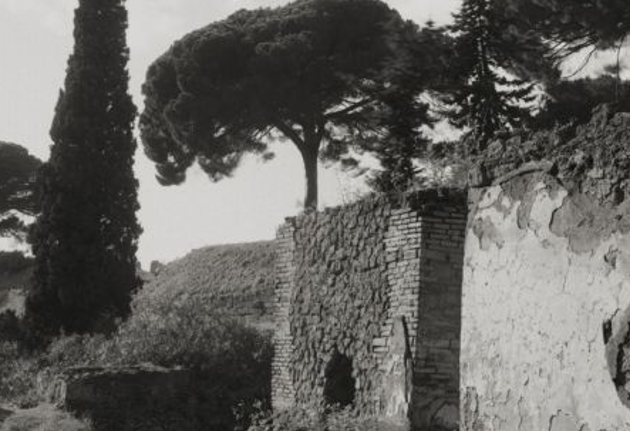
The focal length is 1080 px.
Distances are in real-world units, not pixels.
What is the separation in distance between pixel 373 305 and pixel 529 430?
3026 mm

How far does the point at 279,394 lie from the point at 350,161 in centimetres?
1981

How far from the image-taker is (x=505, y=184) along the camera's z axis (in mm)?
7686

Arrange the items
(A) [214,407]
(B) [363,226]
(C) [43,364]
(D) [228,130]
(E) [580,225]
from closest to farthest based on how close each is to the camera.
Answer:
1. (E) [580,225]
2. (B) [363,226]
3. (A) [214,407]
4. (C) [43,364]
5. (D) [228,130]

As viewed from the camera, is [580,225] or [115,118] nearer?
[580,225]

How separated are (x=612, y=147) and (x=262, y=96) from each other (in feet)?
81.3

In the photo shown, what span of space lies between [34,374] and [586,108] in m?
11.3

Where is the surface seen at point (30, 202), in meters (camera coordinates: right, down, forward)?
(-12.99, -0.59, 48.82)

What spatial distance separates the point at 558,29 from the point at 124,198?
10264 mm

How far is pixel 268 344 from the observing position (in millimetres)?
18731

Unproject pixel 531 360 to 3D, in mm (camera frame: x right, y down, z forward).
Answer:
(1419, 954, 7164)

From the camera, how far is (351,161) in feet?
102

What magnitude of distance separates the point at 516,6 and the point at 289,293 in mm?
13108

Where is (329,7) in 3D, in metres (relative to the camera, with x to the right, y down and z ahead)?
(0.42, -6.15, 32.08)

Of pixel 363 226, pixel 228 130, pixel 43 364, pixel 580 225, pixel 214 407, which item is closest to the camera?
pixel 580 225

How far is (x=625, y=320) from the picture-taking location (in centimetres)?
631

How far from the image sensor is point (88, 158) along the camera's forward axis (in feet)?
80.2

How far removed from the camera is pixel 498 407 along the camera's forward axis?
7483mm

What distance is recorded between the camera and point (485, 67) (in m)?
18.1

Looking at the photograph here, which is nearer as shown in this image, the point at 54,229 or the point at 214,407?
the point at 214,407

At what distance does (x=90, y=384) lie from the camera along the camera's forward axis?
48.4 ft

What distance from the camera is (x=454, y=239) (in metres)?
9.25

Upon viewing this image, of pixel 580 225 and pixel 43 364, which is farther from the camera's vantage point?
pixel 43 364
